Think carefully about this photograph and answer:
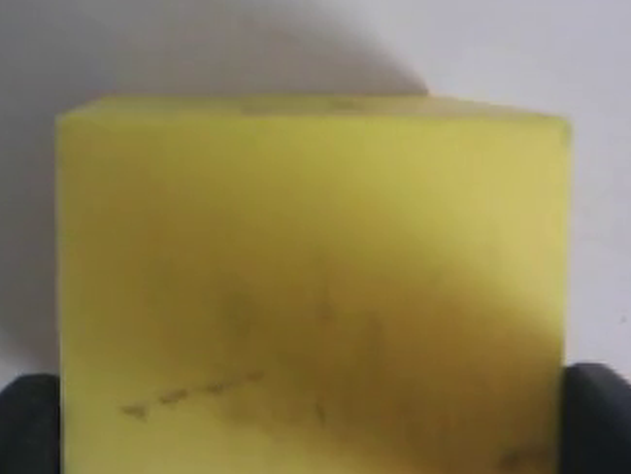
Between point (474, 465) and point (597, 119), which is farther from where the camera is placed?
point (597, 119)

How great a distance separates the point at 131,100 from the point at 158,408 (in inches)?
2.27

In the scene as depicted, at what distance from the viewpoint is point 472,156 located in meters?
0.108

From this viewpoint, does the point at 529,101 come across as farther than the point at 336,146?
Yes

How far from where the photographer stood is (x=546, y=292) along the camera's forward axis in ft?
0.365

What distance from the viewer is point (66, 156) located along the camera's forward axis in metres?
0.102

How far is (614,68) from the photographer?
17.5 centimetres

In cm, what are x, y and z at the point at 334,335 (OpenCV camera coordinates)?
(0.2, 1.1, 10.8)

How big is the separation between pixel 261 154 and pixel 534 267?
3.4 centimetres

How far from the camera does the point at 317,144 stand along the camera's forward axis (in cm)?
10.6

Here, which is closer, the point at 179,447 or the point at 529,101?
the point at 179,447

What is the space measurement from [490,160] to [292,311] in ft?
0.093

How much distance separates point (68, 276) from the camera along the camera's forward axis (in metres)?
0.104

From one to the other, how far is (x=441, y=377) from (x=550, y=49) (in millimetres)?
85

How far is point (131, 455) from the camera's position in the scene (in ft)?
0.350

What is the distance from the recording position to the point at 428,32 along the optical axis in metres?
0.169

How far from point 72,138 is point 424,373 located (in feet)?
0.154

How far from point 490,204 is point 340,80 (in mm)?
66

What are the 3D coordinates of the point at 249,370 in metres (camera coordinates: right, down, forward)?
(-0.007, 0.015, 0.107)

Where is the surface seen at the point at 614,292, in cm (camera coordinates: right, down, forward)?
(5.6, 1.0, 18.3)

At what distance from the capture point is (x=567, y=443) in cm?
11.1
